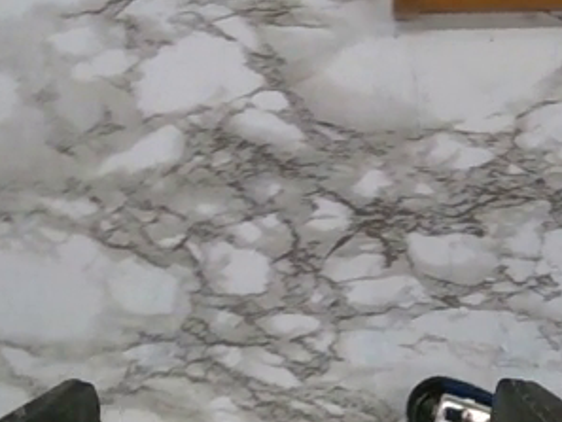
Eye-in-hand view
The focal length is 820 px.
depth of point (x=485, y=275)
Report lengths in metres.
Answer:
0.349 metres
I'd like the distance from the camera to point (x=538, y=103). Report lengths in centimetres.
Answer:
37.2 centimetres
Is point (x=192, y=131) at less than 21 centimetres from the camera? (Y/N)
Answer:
N
